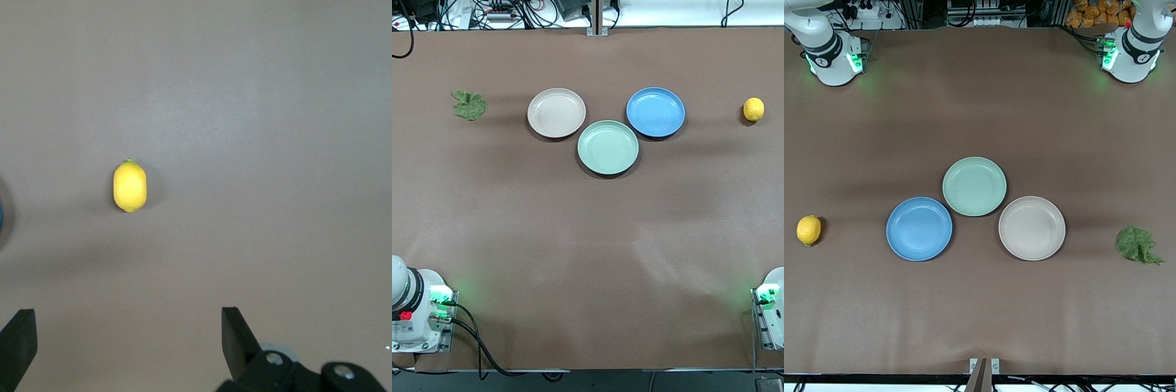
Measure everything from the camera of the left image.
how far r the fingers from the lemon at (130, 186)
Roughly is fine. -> About 38 cm
